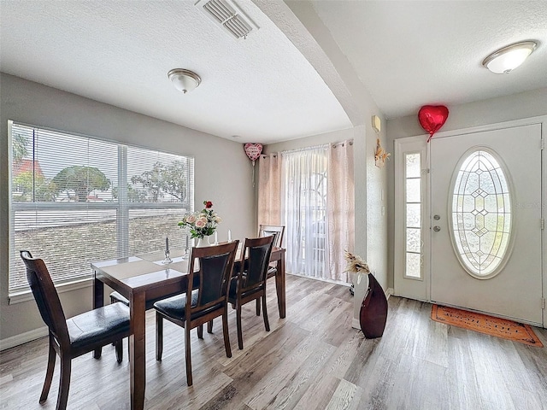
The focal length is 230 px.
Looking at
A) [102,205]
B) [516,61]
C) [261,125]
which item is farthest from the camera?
[261,125]

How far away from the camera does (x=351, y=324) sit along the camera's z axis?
2.42 meters

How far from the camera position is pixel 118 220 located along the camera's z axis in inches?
111

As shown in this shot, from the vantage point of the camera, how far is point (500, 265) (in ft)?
8.28

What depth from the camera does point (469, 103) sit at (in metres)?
2.70

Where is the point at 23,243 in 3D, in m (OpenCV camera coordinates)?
(-2.34, 0.36, 2.17)

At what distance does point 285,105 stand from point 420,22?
4.85 feet

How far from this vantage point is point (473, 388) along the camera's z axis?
158cm

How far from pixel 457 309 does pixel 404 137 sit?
220 cm

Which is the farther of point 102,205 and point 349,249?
point 349,249

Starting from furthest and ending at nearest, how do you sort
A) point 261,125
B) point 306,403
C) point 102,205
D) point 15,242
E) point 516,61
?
point 261,125
point 102,205
point 15,242
point 516,61
point 306,403

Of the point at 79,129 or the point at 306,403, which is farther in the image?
the point at 79,129

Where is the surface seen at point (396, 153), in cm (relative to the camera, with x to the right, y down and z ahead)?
(166, -70, 314)

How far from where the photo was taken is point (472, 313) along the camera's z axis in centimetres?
264

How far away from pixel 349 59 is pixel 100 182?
291 centimetres

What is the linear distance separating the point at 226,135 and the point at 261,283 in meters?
2.66

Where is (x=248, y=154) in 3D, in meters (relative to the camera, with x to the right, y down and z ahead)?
(-0.49, -0.98, 4.47)

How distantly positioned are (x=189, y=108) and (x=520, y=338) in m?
4.17

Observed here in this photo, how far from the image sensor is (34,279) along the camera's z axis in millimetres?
1321

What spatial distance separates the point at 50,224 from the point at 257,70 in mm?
2518

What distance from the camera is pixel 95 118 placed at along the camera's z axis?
8.57 feet

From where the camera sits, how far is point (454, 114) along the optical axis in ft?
9.12
